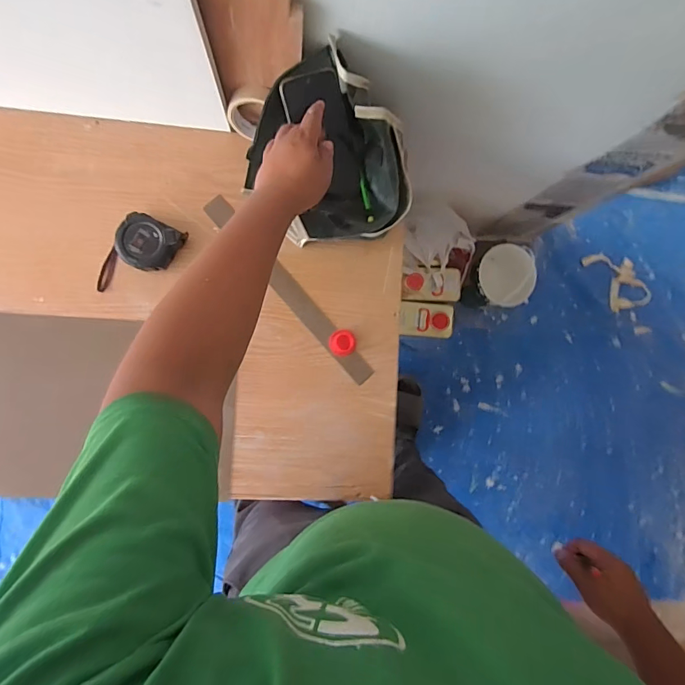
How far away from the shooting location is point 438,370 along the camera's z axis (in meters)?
1.349

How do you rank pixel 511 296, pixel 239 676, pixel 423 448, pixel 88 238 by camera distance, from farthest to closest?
pixel 423 448
pixel 511 296
pixel 88 238
pixel 239 676

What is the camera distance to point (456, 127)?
86.5 cm

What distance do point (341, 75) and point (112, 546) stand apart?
0.573 metres

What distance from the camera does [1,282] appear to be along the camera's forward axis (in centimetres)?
65.0

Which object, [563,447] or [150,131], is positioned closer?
[150,131]

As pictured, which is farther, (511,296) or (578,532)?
(578,532)

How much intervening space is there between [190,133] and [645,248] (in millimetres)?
1473

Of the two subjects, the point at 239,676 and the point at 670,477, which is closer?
the point at 239,676

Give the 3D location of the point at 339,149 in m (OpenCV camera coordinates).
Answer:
(-0.005, -0.281, 0.618)

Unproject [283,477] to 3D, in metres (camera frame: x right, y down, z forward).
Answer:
(-0.094, 0.216, 0.675)

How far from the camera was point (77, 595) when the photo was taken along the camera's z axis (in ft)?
0.669

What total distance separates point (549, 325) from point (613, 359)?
0.242 m

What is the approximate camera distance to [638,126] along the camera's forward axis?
702 millimetres

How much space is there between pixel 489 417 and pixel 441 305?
465 mm

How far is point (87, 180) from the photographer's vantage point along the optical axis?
2.200ft

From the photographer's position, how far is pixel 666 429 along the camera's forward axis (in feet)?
4.540

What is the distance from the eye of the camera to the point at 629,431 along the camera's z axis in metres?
1.393

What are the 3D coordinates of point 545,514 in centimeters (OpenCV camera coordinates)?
(65.2, 55.4, 135.9)

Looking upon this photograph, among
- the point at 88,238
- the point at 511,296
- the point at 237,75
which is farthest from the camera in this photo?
the point at 511,296

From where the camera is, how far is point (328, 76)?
566mm

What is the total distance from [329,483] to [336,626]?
0.452 m

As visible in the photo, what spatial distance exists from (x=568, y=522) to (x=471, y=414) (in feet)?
1.552
